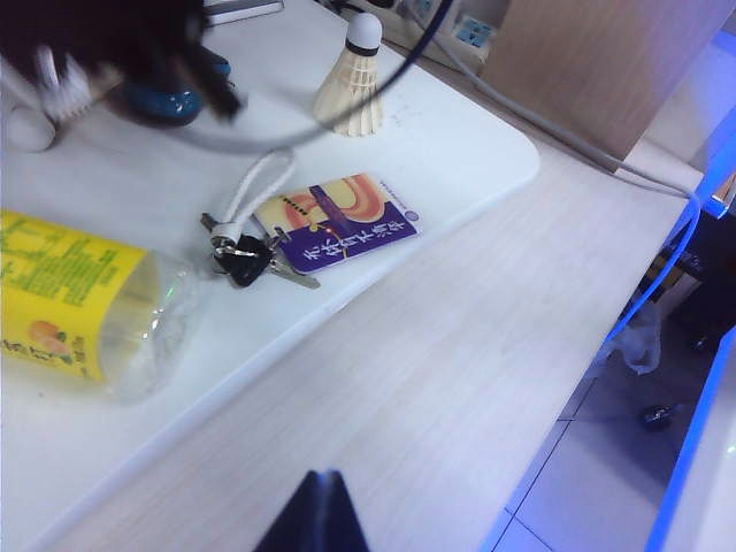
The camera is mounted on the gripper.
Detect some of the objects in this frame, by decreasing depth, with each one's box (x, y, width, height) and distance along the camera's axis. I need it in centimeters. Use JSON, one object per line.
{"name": "clear plastic bag", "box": [586, 301, 75, 76], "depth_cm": 131.2}
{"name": "white power strip", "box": [351, 0, 139, 72], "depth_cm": 66.8}
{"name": "white shuttlecock", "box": [313, 13, 70, 124], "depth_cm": 40.1}
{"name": "purple and yellow card", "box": [255, 174, 164, 99], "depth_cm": 35.4}
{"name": "key", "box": [201, 213, 119, 76], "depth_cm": 29.9}
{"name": "plastic bottle with yellow label", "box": [0, 210, 195, 190], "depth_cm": 21.8}

